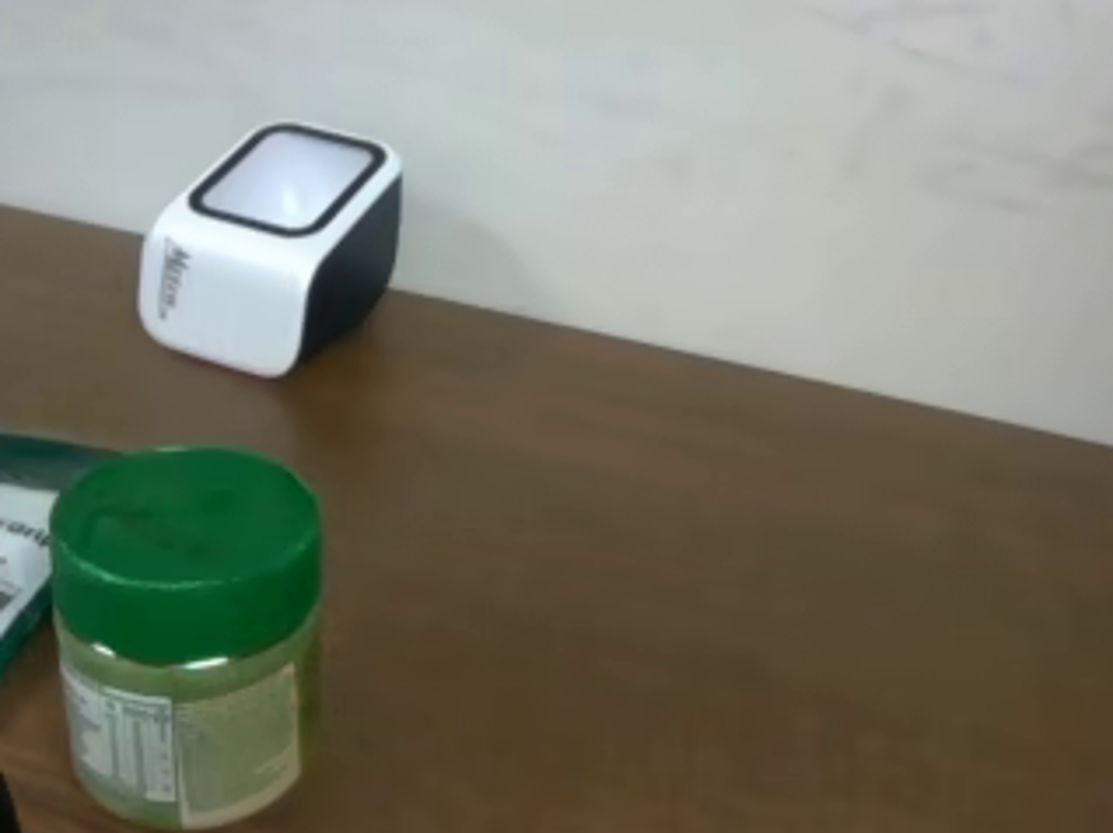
Would panning the wrist camera slightly right bring the smooth green lid nearer the image centre? No
Suppose I mirror this picture across its horizontal axis. Would the smooth green lid then appear on the right or left? Left
